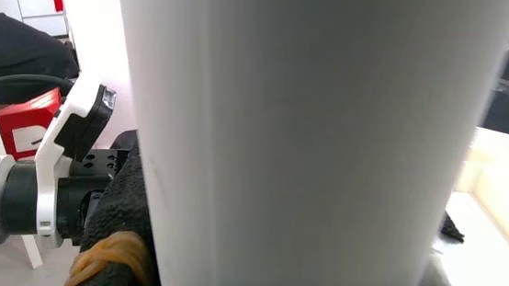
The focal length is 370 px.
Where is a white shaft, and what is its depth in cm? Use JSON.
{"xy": [317, 26], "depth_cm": 4.2}
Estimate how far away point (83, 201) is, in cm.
22.9
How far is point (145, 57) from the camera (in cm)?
5.2
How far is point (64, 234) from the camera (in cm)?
23.2
